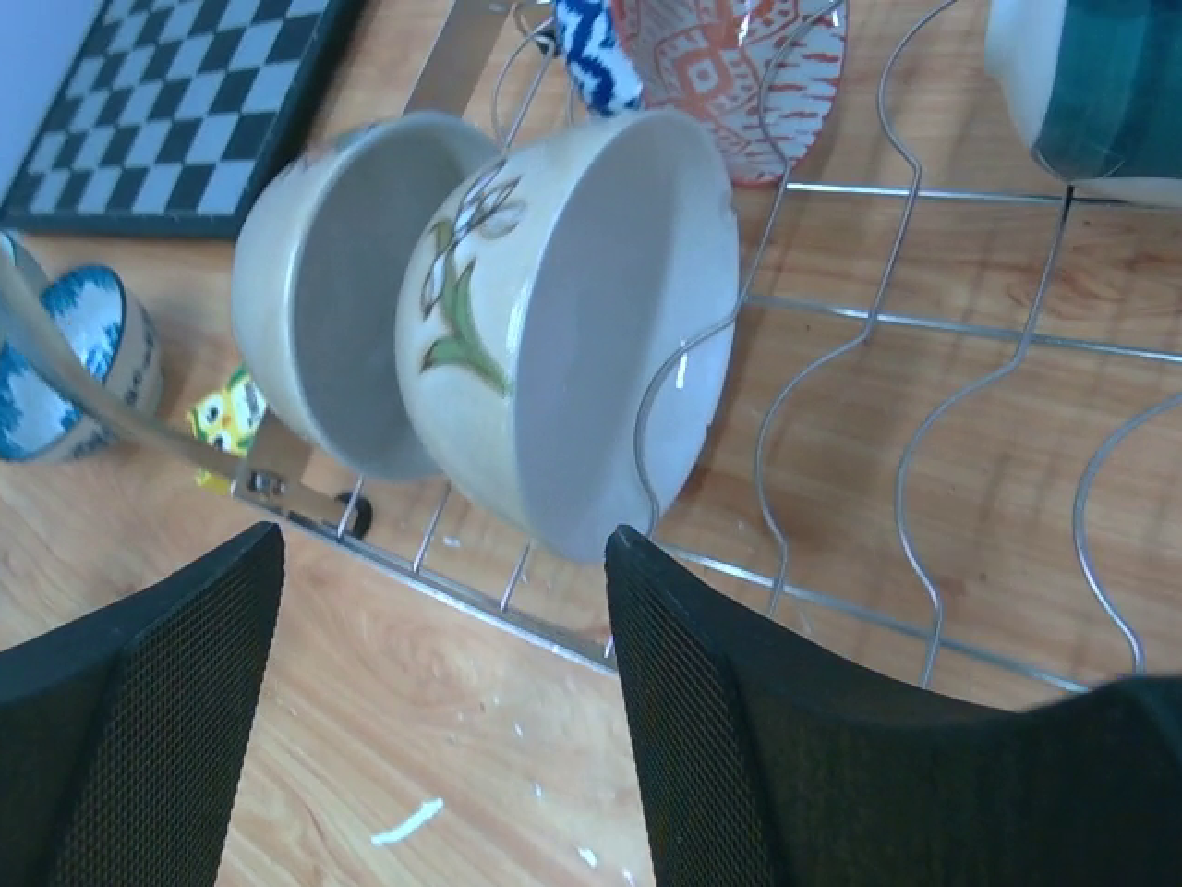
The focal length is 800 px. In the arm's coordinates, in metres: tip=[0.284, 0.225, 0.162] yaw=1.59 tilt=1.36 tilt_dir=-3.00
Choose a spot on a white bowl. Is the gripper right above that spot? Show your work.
White bowl: at (599, 241)
Spot straight below the gripper: (672, 668)
Offset right in the picture ~ 0.024 m (measured parallel to the ground, though from here the point appears left of the landing spot)
Offset up in the picture ~ 0.090 m
Picture right, in the arm's axes = (cos(yaw), sin(yaw)) = (cos(1.59), sin(1.59)) = (-0.019, 1.000)
Picture up, in the arm's axes = (-sin(yaw), cos(yaw)) = (-1.000, -0.019)
Move = offset right * picture right + offset up * picture up = 0.024 * (-0.019, 1.000) + 0.090 * (-1.000, -0.019) = (-0.090, 0.022) m
Target = tip + move = (0.284, 0.225) + (-0.090, 0.022) = (0.194, 0.247) m
Distance to move = sqrt((-0.090)**2 + 0.022**2) = 0.093 m
Lined up (within 0.02 m)? 0.093 >= 0.02, so no
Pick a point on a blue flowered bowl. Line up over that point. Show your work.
Blue flowered bowl: at (34, 416)
Spot straight below the gripper: (672, 668)
Offset right in the picture ~ -0.352 m
Offset up in the picture ~ 0.167 m
Picture right, in the arm's axes = (cos(yaw), sin(yaw)) = (cos(1.59), sin(1.59)) = (-0.019, 1.000)
Picture up, in the arm's axes = (-sin(yaw), cos(yaw)) = (-1.000, -0.019)
Move = offset right * picture right + offset up * picture up = -0.352 * (-0.019, 1.000) + 0.167 * (-1.000, -0.019) = (-0.160, -0.355) m
Target = tip + move = (0.284, 0.225) + (-0.160, -0.355) = (0.124, -0.130) m
Distance to move = sqrt((-0.160)**2 + (-0.355)**2) = 0.389 m
Lined up already (within 0.02 m)? 0.389 >= 0.02, so no
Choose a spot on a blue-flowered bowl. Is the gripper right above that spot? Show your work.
Blue-flowered bowl: at (604, 78)
Spot straight below the gripper: (672, 668)
Offset right in the picture ~ 0.032 m (measured parallel to the ground, though from here the point appears left of the landing spot)
Offset up in the picture ~ 0.138 m
Picture right, in the arm's axes = (cos(yaw), sin(yaw)) = (cos(1.59), sin(1.59)) = (-0.019, 1.000)
Picture up, in the arm's axes = (-sin(yaw), cos(yaw)) = (-1.000, -0.019)
Move = offset right * picture right + offset up * picture up = 0.032 * (-0.019, 1.000) + 0.138 * (-1.000, -0.019) = (-0.139, 0.029) m
Target = tip + move = (0.284, 0.225) + (-0.139, 0.029) = (0.145, 0.254) m
Distance to move = sqrt((-0.139)**2 + 0.029**2) = 0.142 m
Lined up (within 0.02 m)? 0.142 >= 0.02, so no
